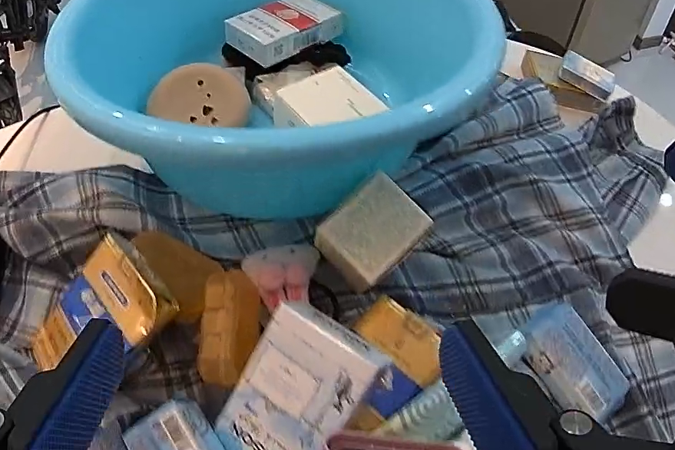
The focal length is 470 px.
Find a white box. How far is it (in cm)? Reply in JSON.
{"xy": [329, 101], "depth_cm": 30.2}
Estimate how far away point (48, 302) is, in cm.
27.6
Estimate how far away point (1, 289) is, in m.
0.285
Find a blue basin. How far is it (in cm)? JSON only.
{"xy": [130, 40], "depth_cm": 34.3}
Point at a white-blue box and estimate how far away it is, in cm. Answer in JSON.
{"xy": [306, 385], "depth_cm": 19.5}
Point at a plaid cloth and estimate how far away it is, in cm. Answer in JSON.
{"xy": [514, 178], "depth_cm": 31.6}
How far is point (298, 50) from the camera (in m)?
0.370
